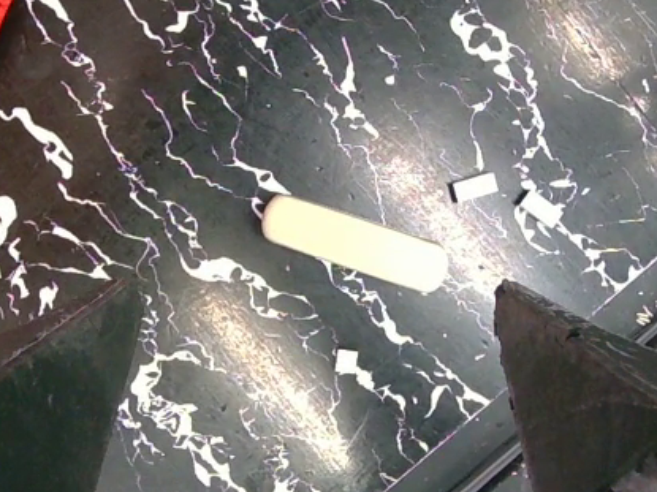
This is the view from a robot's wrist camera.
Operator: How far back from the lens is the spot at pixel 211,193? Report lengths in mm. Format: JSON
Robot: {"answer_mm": 375}
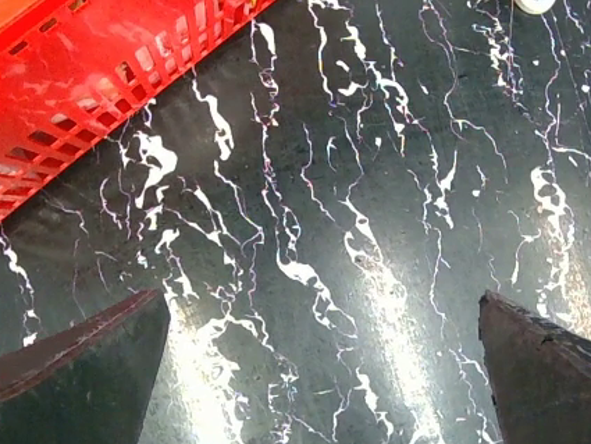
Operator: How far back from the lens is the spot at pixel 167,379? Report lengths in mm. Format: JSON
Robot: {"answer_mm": 411}
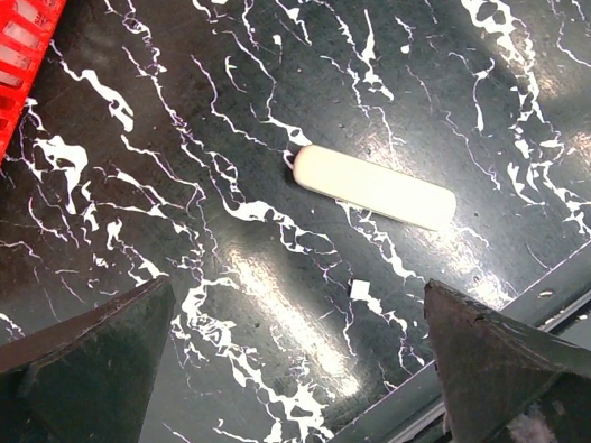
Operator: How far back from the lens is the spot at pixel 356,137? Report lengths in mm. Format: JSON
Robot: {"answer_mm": 315}
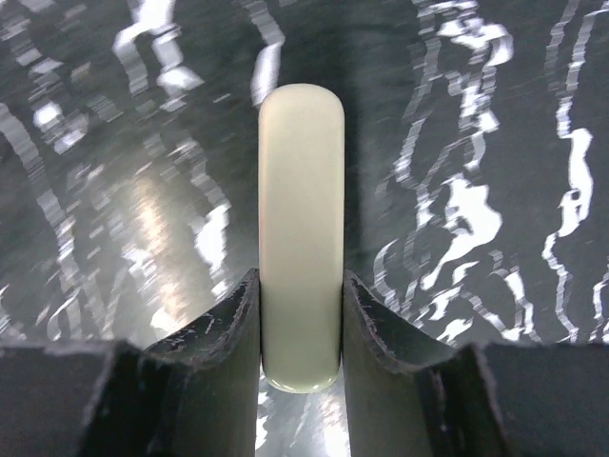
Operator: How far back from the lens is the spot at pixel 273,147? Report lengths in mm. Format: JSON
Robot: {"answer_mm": 119}
